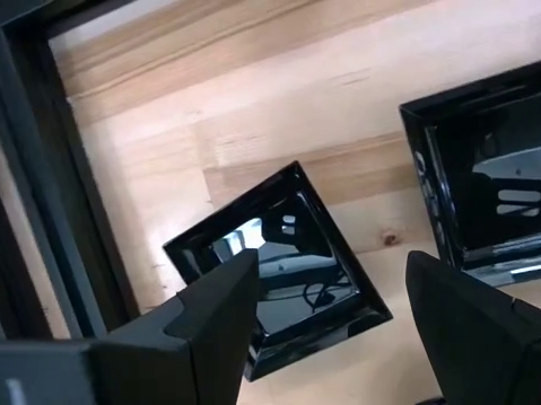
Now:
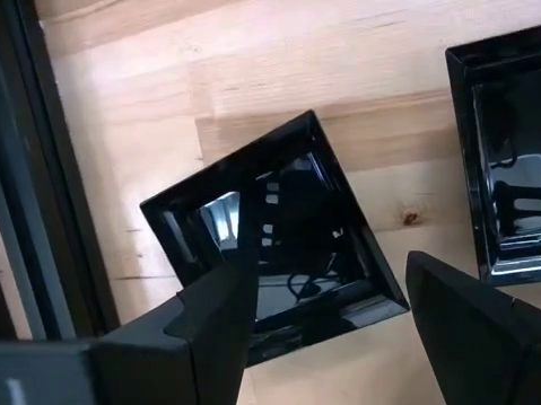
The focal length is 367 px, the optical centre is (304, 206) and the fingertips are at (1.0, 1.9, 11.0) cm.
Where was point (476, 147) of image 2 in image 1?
[435, 176]
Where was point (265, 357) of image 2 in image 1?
[279, 366]
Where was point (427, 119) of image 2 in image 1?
[394, 156]
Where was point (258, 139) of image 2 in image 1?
[257, 184]
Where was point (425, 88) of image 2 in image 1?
[389, 131]
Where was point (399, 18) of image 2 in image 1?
[362, 76]
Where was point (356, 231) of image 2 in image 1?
[341, 254]
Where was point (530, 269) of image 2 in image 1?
[489, 276]
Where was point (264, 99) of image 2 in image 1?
[258, 149]
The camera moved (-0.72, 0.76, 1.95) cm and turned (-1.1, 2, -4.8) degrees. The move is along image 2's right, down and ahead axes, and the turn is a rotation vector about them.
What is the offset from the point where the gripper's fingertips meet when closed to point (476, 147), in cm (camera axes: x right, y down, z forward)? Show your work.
Match in image 1: (435, 176)
Lens distortion: small
Corrected for the turn = (435, 176) rotated by (1.1, -2, 4.8) degrees = (423, 180)
Disparity in x = 423 - 476 = -53 px
Pixels from centre = 423 - 304 = 119 px
Depth = (focal length · move right - pixels from centre · move ahead) / disparity = (367 · (-0.72) - 119 · 1.95) / (-53) = (-264.24 - 232.05) / (-53) = -496.29 / (-53) = 9.4 cm
Right of the camera = (x - centre x) · depth / focal length = (476 - 304) · 9.4 / 367 = 4.4 cm
Down from the camera = (y - centre y) · depth / focal length = (147 - 206) · 9.4 / 367 = -1.5 cm
Offset = (right, down, depth) - fingertips = (4.4, -1.5, 9.4) - (1.0, 1.9, 11.0) = (3.4, -3.4, -1.6) cm
Is that point where the fingertips would close? no
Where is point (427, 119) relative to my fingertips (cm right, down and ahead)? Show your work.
Match in image 1: (394, 156)
Lens distortion: small
Corrected for the turn = (394, 156) rotated by (1.1, -2, 4.8) degrees = (385, 156)
Disparity in x = 385 - 427 = -42 px
Pixels from centre = 385 - 304 = 81 px
Depth = (focal length · move right - pixels from centre · move ahead) / disparity = (367 · (-0.72) - 81 · 1.95) / (-42) = (-264.24 - 157.95) / (-42) = -422.19 / (-42) = 10.1 cm
Right of the camera = (x - centre x) · depth / focal length = (427 - 304) · 10.1 / 367 = 3.4 cm
Down from the camera = (y - centre y) · depth / focal length = (119 - 206) · 10.1 / 367 = -2.4 cm
Offset = (right, down, depth) - fingertips = (3.4, -2.4, 10.1) - (1.0, 1.9, 11.0) = (2.4, -4.3, -0.9) cm
Is that point where the fingertips would close? no
